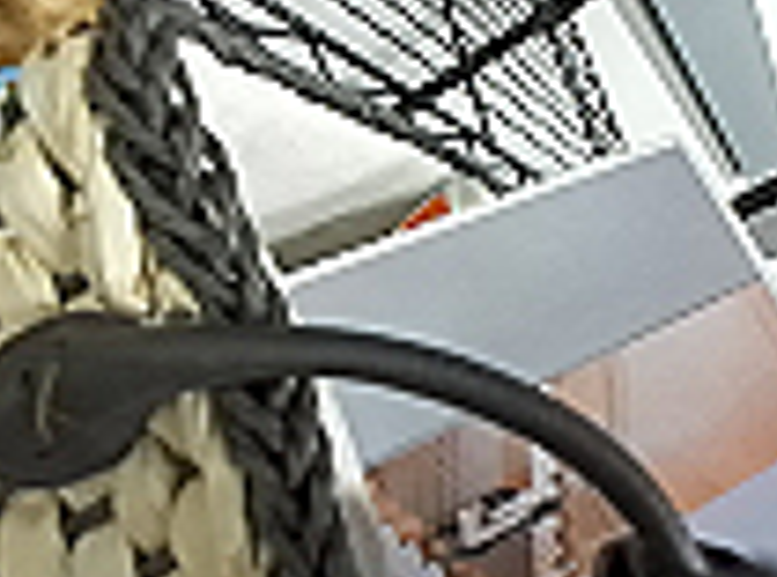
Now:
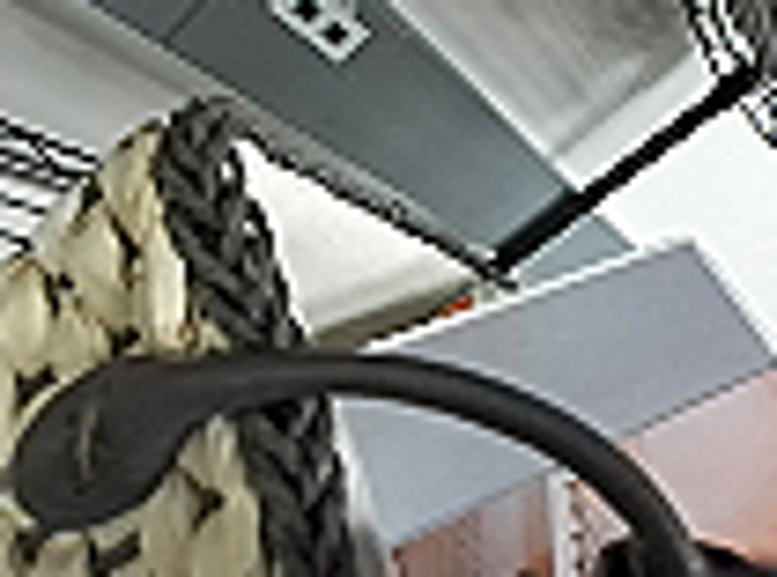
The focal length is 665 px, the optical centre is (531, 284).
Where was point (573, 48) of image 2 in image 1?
out of view
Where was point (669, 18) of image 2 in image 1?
out of view
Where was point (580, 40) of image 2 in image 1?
out of view
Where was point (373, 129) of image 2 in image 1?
out of view
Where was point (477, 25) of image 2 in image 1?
out of view
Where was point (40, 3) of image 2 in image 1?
out of view
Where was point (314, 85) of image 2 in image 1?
out of view
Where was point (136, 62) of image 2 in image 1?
out of view
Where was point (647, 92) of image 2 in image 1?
out of view
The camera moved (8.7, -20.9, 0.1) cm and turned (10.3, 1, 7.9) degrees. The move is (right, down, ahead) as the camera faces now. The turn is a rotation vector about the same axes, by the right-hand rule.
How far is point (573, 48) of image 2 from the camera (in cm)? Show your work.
Same point in image 1: out of view, so can't triangulate
Depth ≈ 66.6 cm
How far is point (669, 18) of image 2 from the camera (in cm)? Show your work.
Same point in image 1: out of view, so can't triangulate
Depth ≈ 69.2 cm
